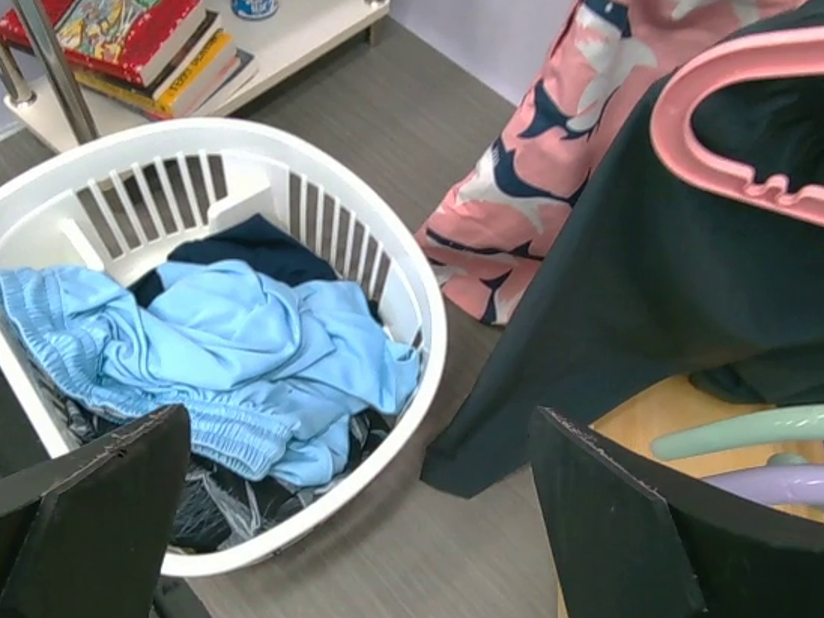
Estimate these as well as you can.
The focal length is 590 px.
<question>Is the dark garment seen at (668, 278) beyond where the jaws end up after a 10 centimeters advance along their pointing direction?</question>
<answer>yes</answer>
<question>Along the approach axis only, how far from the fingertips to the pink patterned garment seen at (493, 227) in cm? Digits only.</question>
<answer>33.6</answer>
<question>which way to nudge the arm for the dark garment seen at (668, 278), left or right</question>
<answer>right</answer>
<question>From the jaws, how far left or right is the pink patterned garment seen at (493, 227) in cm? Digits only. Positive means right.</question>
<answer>11.4</answer>
